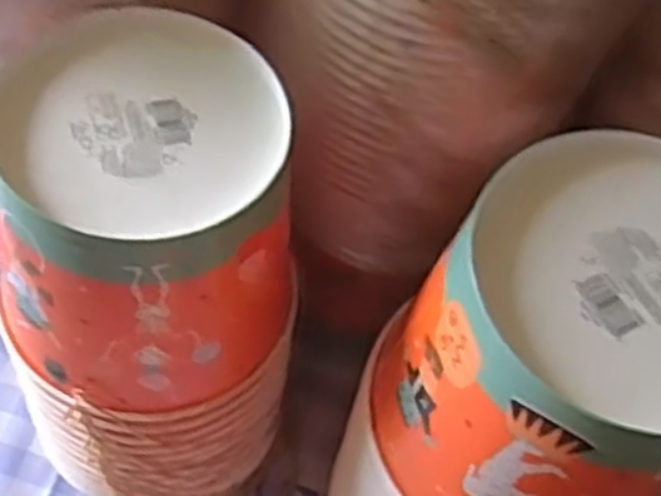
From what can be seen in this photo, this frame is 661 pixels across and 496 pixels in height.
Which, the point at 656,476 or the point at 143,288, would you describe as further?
the point at 143,288

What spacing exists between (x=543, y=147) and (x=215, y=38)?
0.526 ft

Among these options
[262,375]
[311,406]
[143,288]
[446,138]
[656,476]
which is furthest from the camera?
[311,406]

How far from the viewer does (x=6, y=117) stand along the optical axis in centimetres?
41.1

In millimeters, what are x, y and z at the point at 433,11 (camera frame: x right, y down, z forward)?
(42, -96, 406)

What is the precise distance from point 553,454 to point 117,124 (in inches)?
9.18

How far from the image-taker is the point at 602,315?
0.355 metres

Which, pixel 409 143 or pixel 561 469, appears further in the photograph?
pixel 409 143

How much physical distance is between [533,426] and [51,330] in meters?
0.228

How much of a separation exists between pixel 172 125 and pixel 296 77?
10.9 cm

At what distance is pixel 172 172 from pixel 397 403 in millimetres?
143

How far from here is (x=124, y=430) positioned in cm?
48.1

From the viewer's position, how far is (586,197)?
0.382 metres

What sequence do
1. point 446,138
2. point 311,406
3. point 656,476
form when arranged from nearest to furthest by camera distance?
point 656,476
point 446,138
point 311,406

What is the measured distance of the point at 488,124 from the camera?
1.440ft

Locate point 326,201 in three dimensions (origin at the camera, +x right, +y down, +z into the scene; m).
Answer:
(-0.003, -0.026, 0.548)

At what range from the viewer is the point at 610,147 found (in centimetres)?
39.1

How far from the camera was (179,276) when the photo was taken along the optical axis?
397 mm

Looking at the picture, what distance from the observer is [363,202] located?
0.520m

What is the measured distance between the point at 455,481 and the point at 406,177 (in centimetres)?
15.9

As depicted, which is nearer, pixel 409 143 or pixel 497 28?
pixel 497 28

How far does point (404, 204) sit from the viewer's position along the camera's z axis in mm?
490

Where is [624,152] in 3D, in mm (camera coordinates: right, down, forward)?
(117, -37, 390)
